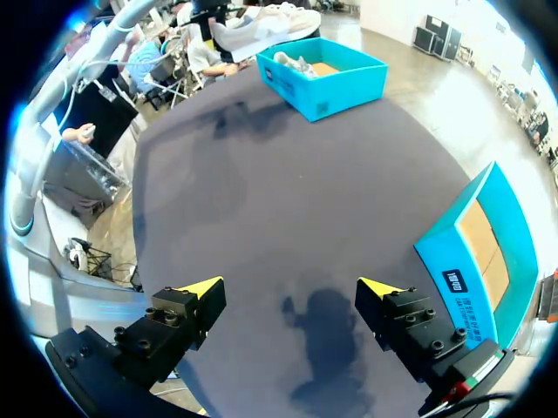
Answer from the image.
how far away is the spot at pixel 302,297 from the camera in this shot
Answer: The depth is 31.9 cm.
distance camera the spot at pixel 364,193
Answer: Depth: 37.7 cm.
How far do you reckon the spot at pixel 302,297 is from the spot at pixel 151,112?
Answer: The distance is about 371.1 cm.
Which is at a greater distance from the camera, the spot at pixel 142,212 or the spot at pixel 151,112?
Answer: The more distant is the spot at pixel 151,112.
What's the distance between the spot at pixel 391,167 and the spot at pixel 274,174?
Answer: It's about 28.8 cm.
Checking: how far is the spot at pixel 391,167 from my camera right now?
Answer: The depth is 39.2 cm.
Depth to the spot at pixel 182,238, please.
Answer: Approximately 39.2 cm.
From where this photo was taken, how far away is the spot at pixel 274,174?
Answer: 42.1 cm, roughly.
